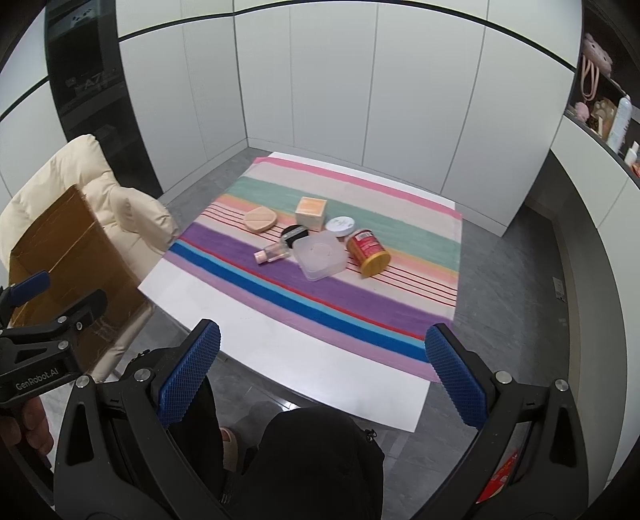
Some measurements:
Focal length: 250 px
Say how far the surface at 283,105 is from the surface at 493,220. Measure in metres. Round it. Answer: 1.38
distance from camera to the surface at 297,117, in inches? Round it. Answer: 52
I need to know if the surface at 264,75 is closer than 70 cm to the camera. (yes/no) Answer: no
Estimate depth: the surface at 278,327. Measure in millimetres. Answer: 364
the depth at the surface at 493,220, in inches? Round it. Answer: 44
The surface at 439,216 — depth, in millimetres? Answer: 534
